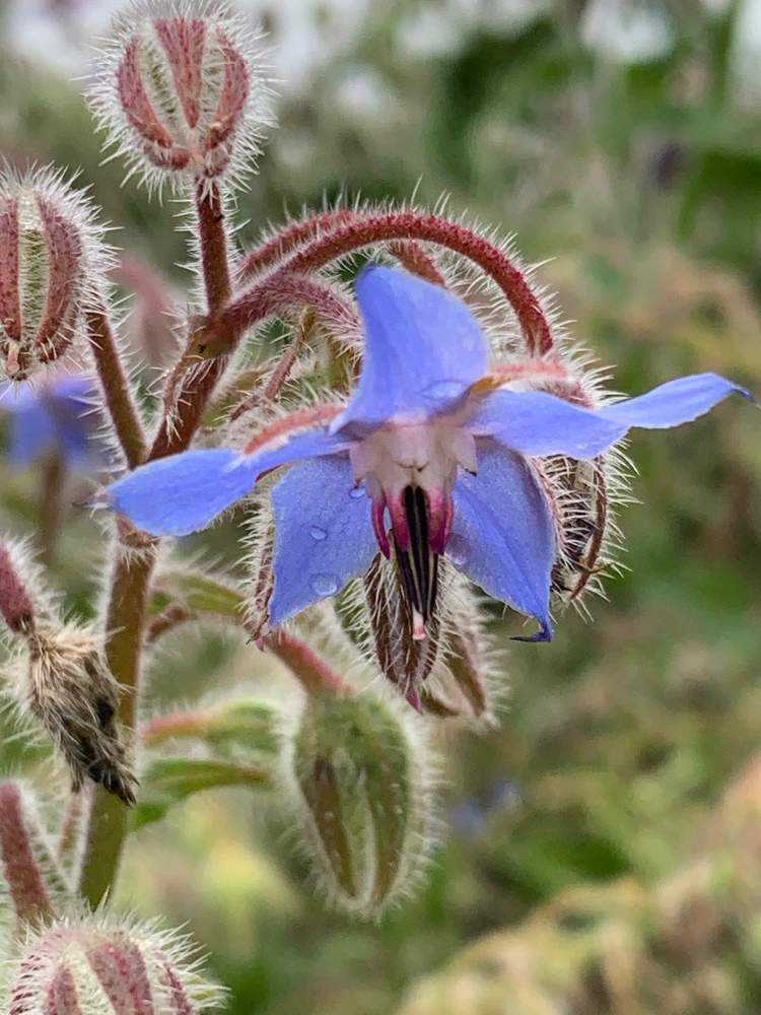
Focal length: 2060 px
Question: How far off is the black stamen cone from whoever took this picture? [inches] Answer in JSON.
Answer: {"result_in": 3.3}

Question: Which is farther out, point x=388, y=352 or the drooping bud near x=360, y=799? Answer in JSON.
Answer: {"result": "drooping bud near x=360, y=799"}

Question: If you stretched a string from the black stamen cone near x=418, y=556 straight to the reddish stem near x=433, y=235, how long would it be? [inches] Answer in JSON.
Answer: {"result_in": 0.6}

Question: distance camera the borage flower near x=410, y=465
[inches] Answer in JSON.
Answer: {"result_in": 3.3}

